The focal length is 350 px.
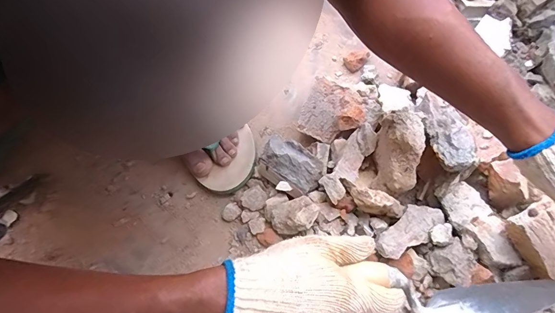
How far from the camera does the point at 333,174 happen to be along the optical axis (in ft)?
1.52

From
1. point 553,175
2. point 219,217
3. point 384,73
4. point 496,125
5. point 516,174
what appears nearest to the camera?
point 553,175

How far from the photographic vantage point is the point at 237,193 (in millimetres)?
526

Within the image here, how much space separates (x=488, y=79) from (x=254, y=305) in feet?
0.87

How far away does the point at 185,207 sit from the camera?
1.747 feet

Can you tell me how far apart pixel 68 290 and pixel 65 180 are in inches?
13.20

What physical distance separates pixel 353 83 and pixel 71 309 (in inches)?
18.91

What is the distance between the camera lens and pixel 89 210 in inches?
21.01

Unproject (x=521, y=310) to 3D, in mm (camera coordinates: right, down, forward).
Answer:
(211, 133, 291)

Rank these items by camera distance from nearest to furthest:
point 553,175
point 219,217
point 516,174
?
point 553,175, point 516,174, point 219,217

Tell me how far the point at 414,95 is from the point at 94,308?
484 millimetres

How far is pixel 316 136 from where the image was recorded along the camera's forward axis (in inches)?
21.04

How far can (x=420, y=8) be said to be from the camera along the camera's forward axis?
0.31 metres

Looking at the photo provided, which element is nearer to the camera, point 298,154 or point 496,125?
point 496,125

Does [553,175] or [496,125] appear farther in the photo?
[496,125]

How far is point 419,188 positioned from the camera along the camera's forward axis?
50.7cm

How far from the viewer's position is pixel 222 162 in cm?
52.8

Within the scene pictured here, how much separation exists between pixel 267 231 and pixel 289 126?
0.17 m

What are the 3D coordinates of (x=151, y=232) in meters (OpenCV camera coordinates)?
(-0.184, 0.111, 0.519)

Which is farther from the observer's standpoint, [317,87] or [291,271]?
[317,87]

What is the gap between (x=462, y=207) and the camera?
0.46 metres

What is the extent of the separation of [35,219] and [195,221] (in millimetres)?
235

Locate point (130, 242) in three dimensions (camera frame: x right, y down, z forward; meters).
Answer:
(-0.211, 0.124, 0.513)
